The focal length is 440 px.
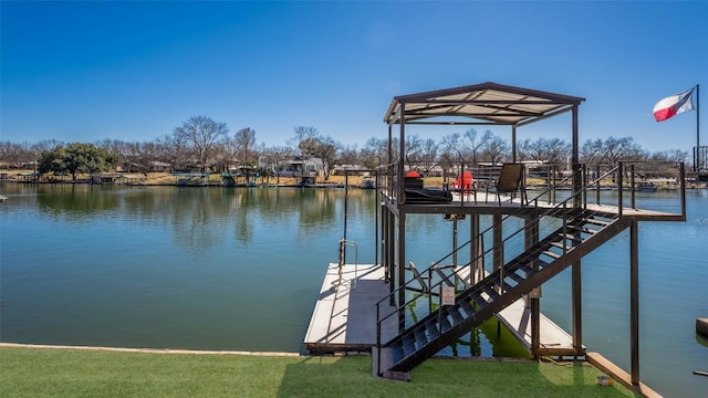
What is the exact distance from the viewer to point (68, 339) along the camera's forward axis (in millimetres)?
9578

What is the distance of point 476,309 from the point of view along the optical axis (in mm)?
7559

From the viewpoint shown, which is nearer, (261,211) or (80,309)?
(80,309)

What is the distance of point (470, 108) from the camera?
9805mm

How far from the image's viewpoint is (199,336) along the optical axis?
9.70 m

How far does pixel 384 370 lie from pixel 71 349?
5255mm

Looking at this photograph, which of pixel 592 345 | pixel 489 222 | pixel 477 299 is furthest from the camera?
pixel 489 222

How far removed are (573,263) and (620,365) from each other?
9.75ft

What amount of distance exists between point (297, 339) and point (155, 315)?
13.8ft

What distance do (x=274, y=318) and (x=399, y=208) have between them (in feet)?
15.9

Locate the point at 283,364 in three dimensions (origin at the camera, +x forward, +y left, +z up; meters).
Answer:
(6.68, 1.07, -2.52)

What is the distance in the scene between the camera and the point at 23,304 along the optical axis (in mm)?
11992

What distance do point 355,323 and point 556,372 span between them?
139 inches

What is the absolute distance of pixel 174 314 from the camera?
11.2m

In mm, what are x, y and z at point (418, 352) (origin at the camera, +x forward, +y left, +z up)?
(6457, -955, -2261)

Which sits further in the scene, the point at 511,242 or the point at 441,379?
the point at 511,242

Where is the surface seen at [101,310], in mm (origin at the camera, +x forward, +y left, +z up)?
(11570, 6684, -2940)

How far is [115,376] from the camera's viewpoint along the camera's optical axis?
605 cm

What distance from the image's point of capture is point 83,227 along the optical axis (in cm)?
2594

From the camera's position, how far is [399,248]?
8062 millimetres

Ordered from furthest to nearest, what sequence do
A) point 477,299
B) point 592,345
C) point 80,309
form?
point 80,309 → point 592,345 → point 477,299

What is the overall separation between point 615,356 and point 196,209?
112 ft
